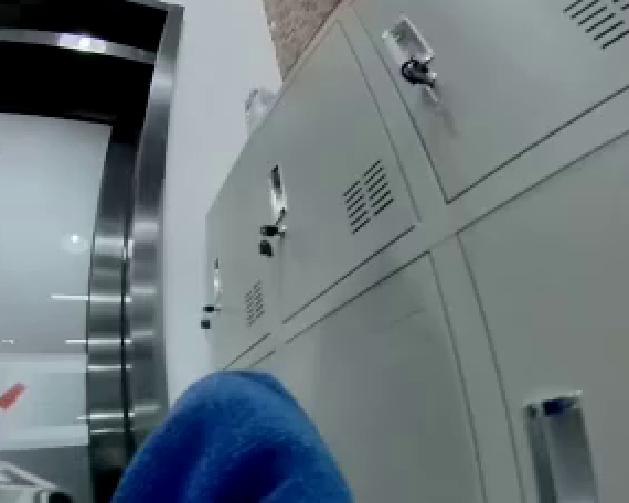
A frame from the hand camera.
What's the distance from my viewpoint to the spot at pixel column 283, row 265? Report lengths in cm. That's 51.3 cm.
How far is it from the spot at pixel column 78, row 455 over to the spot at pixel column 431, row 223? Report lengths in cm. It comes to 89.9 cm.
distance from the spot at pixel column 393, row 301 to the spot at pixel column 363, row 298? Report lengths in cm. Somewhere around 4.5 cm.
Report the depth value at the spot at pixel column 363, row 298. Report lengths in cm. Approximately 35.5 cm.
Is the spot at pixel column 153, row 146 more than 50 cm from where the picture was taken? yep
camera to the spot at pixel column 431, row 223 distance pls
Report lengths in cm. It's about 30.2 cm away.
Looking at this photo, what's the depth of the spot at pixel column 393, row 301? Report lengths in cm. That's 31.8 cm.
Need the farther of the spot at pixel column 78, row 455 and the spot at pixel column 217, row 148 from the camera. I'd go with the spot at pixel column 217, row 148.
